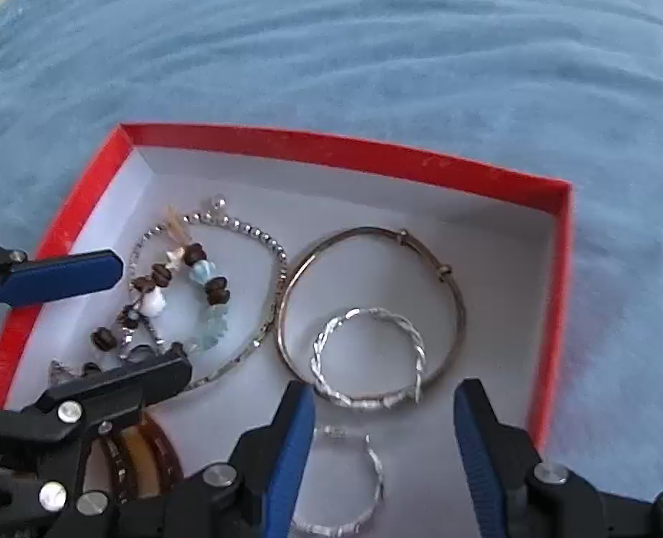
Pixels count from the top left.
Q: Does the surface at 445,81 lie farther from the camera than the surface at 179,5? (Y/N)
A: N.
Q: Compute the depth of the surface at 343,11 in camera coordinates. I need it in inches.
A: 10.8
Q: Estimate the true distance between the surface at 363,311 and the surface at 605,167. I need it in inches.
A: 5.1
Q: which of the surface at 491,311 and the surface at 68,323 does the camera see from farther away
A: surface at 68,323
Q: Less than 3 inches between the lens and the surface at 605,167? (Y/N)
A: N.
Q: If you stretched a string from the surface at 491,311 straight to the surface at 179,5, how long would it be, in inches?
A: 14.5
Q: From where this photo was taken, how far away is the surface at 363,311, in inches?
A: 6.3
